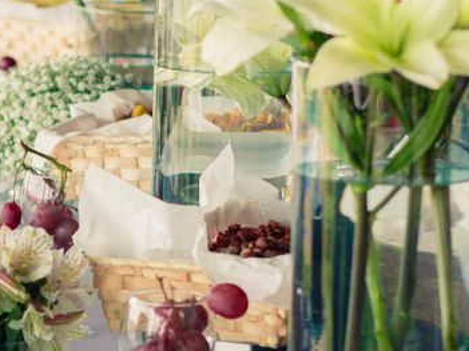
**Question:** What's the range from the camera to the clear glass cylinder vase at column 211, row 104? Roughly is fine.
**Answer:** 1.9 m

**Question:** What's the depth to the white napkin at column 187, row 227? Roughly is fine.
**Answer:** 1.8 m

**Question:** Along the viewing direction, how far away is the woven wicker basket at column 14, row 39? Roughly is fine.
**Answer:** 2.7 m

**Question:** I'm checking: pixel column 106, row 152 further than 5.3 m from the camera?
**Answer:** no

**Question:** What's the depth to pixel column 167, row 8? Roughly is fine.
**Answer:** 1.9 m

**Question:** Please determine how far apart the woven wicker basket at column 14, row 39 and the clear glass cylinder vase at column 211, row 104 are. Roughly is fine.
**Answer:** 0.8 m

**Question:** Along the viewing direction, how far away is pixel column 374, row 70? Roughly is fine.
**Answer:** 1.5 m

